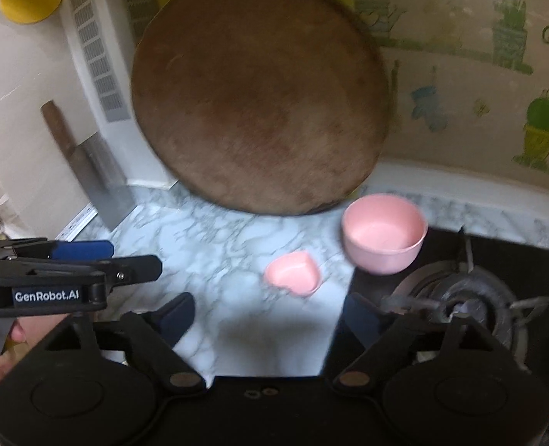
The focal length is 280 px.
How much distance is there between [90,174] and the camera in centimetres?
47.8

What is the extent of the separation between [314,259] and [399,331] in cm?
33.7

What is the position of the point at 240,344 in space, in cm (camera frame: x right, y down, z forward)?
(-4.2, 14.9, 33.0)

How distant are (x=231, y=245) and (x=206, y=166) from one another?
134mm

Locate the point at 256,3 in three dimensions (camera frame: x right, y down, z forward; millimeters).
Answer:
(-19, -243, 249)

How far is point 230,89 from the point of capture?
34.1 cm

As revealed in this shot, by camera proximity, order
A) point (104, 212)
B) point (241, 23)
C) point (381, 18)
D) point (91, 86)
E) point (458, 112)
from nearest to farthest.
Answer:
point (241, 23)
point (381, 18)
point (458, 112)
point (91, 86)
point (104, 212)

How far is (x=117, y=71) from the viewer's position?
0.381 meters

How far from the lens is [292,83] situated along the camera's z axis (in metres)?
0.315

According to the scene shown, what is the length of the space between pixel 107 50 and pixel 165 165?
0.781ft

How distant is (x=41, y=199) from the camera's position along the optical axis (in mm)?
396

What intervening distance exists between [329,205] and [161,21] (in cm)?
36.3

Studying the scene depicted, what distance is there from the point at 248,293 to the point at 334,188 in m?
0.194

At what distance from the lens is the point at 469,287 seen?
278 mm

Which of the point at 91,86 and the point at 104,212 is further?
the point at 104,212

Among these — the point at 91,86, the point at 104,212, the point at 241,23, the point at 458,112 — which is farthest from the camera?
the point at 104,212

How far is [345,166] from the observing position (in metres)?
0.382

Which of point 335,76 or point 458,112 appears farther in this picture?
point 458,112

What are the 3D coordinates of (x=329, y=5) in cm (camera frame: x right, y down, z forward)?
(5.8, -22.6, 23.3)

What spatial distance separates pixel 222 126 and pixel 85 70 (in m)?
0.320

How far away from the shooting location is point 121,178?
1.800 feet

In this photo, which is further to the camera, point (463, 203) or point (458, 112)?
point (463, 203)

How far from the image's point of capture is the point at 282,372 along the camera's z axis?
296 millimetres
